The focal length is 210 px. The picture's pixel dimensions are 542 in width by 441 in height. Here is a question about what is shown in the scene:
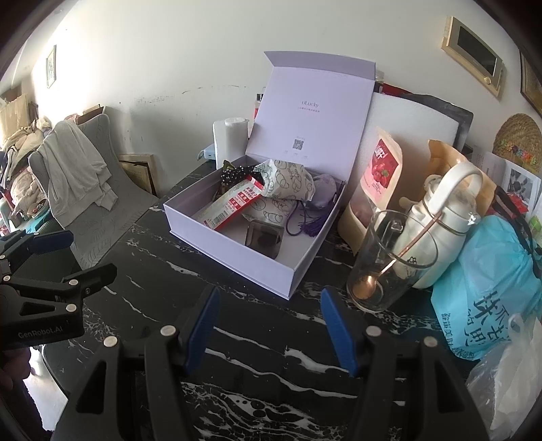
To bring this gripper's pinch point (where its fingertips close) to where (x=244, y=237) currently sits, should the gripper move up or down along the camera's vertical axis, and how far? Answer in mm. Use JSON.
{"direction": "up", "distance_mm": 32}

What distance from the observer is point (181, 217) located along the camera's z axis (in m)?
0.28

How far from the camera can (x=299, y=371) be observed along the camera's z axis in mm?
189

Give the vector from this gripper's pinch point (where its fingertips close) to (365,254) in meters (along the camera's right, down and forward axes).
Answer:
(0.102, -0.015, 0.078)

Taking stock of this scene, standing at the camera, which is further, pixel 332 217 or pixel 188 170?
pixel 188 170

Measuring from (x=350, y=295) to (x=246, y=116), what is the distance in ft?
1.97

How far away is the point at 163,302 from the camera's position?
0.783 feet

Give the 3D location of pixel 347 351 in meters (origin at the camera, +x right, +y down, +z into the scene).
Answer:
(0.032, 0.048, 0.072)

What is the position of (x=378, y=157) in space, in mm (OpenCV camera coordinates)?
(155, -110, 254)

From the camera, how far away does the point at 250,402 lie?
162 mm

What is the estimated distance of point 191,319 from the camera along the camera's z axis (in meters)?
0.08

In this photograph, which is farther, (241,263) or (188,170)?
(188,170)

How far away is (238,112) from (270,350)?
26.07 inches

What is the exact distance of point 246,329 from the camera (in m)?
0.22

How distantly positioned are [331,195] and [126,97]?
3.293ft

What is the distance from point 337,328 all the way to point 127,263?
32.4cm

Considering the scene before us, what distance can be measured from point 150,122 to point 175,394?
98.4 cm

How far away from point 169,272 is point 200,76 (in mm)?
655

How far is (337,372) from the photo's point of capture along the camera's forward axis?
0.19 m

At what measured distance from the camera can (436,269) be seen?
217 millimetres

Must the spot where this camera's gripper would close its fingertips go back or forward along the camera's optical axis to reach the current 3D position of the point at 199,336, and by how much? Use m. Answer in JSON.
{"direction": "back", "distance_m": 0.052}

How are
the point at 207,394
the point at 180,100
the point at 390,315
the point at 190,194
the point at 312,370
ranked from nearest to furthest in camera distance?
the point at 207,394, the point at 312,370, the point at 390,315, the point at 190,194, the point at 180,100

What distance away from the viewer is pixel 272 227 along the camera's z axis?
288mm

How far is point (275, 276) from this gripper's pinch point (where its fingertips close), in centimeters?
11.2

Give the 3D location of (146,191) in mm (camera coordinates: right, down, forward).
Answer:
(-610, -215, 889)

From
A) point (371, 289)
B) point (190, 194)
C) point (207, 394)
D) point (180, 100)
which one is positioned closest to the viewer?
point (207, 394)

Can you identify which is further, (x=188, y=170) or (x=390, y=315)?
(x=188, y=170)
